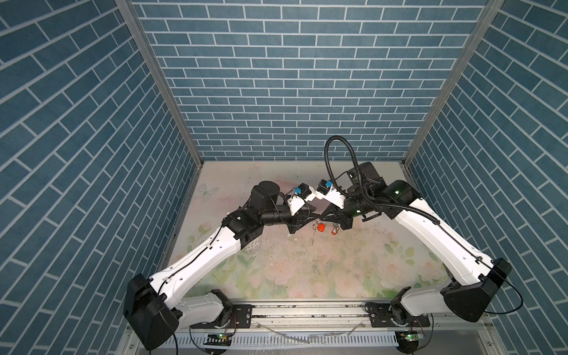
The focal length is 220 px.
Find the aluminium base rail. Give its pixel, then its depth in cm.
(264, 316), 76.6 cm
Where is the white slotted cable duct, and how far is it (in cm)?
(238, 340), 71.3 cm
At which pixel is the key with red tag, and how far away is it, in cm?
(335, 231), 95.7 cm
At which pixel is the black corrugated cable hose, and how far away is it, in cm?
(378, 204), 50.3 cm
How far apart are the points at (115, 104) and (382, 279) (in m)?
1.103
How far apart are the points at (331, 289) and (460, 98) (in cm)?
91.3
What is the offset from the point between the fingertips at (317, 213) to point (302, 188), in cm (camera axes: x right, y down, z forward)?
-5.1, -8.1, -10.3
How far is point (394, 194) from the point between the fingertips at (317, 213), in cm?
25.9
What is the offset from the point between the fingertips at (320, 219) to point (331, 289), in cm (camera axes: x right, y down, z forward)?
5.5, 28.5, 12.4
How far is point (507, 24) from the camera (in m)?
0.689
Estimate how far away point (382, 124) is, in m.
1.086
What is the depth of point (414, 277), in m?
0.843
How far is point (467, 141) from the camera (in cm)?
83.8
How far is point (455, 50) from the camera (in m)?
0.831
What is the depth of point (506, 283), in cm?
68.6
